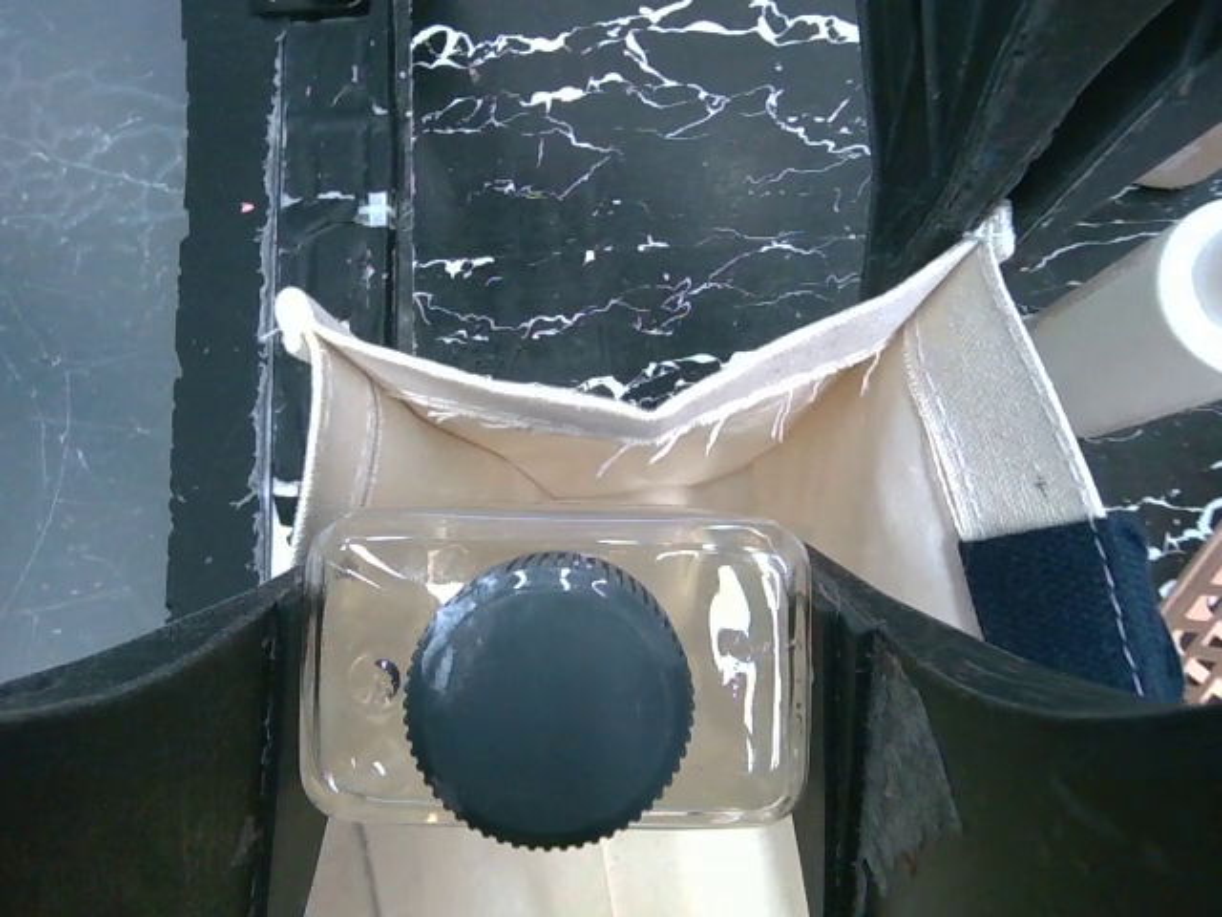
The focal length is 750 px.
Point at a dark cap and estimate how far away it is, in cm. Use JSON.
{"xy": [548, 677], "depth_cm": 8.9}
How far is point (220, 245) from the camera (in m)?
0.417
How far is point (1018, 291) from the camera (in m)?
0.393
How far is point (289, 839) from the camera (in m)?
0.101
